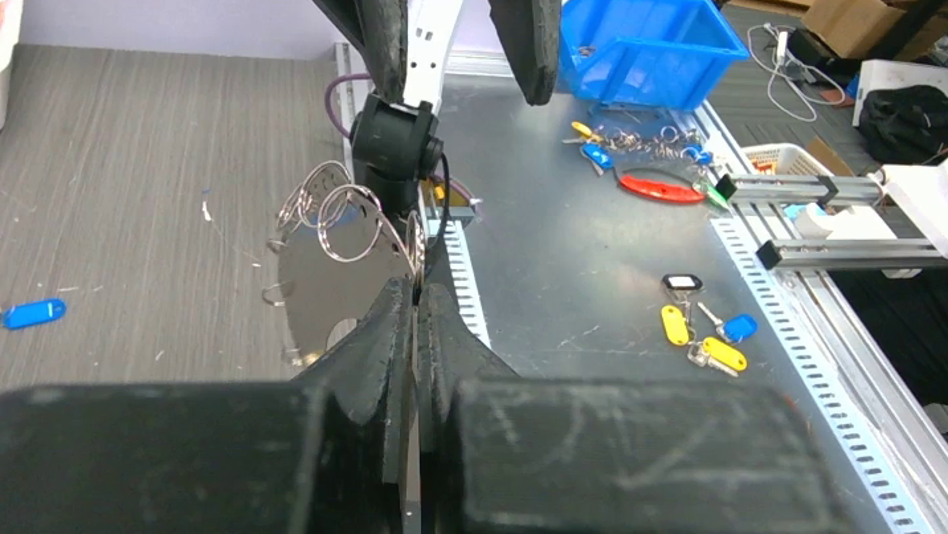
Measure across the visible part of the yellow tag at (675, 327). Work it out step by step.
True size: about 4.6 cm
Edges: (669, 304), (681, 345)
Size in the image = sqrt((681 - 669)^2 + (345 - 304)^2) = 43 px
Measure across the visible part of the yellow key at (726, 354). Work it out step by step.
True size: about 5.0 cm
Edges: (703, 342), (747, 366)
Size in the image = sqrt((747 - 703)^2 + (366 - 342)^2) = 50 px
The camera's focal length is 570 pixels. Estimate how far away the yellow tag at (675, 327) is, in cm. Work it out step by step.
Distance from the camera = focal length * true size / size in the image = 570 * 4.6 / 43 = 61.0 cm
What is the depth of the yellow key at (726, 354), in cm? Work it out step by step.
Distance from the camera = focal length * true size / size in the image = 570 * 5.0 / 50 = 57.0 cm
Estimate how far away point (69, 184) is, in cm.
60.6
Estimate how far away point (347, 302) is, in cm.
56.1
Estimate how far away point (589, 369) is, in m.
0.566
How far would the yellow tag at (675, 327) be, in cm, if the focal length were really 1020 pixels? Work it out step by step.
Distance from the camera = focal length * true size / size in the image = 1020 * 4.6 / 43 = 109.1 cm
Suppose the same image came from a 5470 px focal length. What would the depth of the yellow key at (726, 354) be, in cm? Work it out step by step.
Distance from the camera = focal length * true size / size in the image = 5470 * 5.0 / 50 = 547.0 cm
